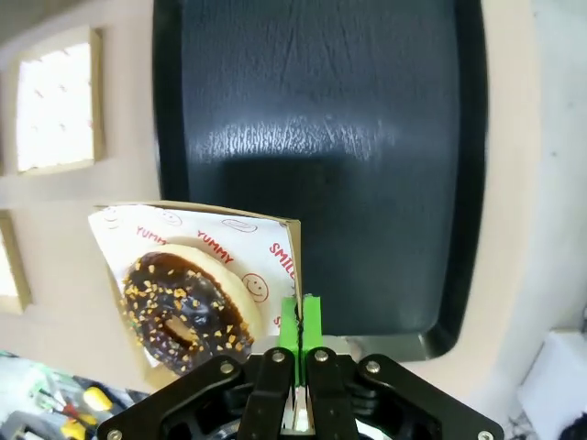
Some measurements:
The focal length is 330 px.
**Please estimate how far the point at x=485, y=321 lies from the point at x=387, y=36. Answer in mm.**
roughly 320 millimetres

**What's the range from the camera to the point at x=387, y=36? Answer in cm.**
roughly 24.8 centimetres

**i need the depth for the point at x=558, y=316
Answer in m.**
roughly 1.263 metres

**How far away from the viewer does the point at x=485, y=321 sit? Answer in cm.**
roughly 33.2 centimetres

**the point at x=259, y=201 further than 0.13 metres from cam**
yep

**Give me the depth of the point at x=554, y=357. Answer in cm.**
roughly 120.8 centimetres

